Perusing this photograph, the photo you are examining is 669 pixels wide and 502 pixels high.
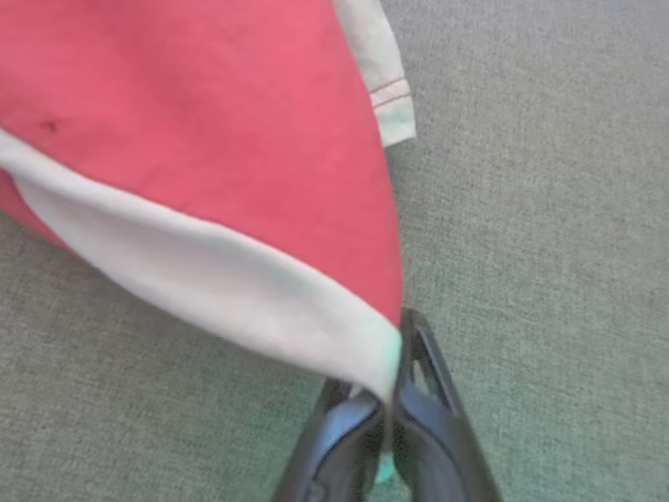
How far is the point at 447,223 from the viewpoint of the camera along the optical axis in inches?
6.93

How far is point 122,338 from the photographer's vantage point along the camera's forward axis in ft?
0.459

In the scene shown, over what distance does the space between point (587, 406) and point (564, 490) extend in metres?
0.026

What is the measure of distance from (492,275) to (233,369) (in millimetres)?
84

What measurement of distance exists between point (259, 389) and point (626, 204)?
15.3 cm

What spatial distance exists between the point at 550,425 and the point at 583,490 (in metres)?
0.019

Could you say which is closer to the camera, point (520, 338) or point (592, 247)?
point (520, 338)

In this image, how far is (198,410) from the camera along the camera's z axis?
13.4cm

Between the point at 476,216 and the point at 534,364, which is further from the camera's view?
the point at 476,216

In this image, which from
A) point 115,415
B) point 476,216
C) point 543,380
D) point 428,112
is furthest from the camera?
point 428,112

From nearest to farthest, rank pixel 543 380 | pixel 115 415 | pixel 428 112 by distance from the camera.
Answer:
pixel 115 415
pixel 543 380
pixel 428 112

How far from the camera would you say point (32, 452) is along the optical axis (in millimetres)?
125

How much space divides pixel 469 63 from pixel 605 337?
5.07 inches

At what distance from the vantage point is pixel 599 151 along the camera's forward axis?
214 mm

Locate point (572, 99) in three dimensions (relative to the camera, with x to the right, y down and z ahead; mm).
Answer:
(103, -66, 230)

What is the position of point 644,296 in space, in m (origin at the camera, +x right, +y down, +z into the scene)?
(0.105, 0.015, 0.175)

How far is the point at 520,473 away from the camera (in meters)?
0.136

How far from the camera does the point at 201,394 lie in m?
0.136

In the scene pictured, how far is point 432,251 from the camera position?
169 millimetres

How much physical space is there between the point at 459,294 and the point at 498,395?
0.106 feet

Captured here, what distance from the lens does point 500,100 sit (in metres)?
0.218

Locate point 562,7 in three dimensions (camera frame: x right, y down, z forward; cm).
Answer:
(12.0, -12.8, 28.1)
